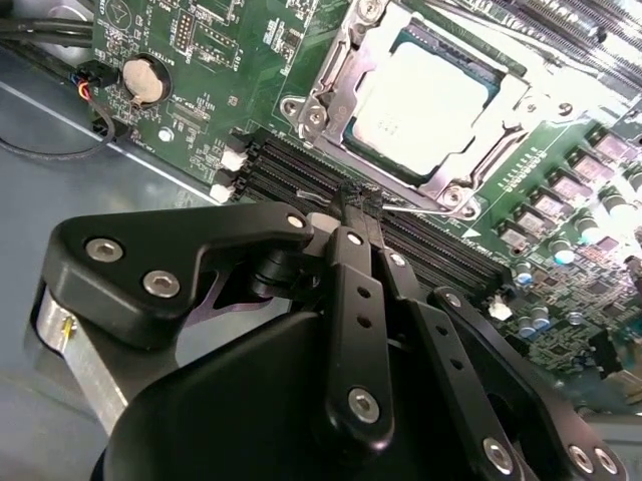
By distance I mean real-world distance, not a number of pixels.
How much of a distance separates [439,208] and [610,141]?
0.225 feet

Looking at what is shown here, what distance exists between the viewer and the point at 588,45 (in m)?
0.134

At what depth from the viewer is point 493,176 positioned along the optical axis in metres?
0.171

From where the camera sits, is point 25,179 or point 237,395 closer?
point 237,395

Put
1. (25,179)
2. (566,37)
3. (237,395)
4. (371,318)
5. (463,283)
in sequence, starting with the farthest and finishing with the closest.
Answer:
(463,283)
(25,179)
(566,37)
(371,318)
(237,395)

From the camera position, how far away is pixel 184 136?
7.89 inches

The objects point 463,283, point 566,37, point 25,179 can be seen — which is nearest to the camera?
point 566,37

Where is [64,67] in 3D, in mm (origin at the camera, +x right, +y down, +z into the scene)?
(-136, -91, 210)

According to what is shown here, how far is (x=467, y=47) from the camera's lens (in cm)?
14.1

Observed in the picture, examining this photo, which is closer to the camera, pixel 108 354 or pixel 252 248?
pixel 108 354

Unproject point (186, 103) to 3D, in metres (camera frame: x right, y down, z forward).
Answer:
(-0.063, -0.064, 0.189)

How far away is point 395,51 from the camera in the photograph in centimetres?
14.6

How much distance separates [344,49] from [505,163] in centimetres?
8.1

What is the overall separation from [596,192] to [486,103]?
0.206ft

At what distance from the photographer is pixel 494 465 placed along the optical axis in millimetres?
62

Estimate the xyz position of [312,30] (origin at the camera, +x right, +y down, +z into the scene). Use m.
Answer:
(-0.003, -0.082, 0.155)

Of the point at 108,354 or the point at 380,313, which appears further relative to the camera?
the point at 380,313

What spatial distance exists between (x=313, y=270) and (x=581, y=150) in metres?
0.120

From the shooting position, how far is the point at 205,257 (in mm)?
86

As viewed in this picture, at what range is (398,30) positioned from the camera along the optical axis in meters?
0.142

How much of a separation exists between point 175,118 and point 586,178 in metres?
0.184

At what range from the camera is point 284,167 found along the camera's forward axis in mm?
193

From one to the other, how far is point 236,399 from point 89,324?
0.030 meters
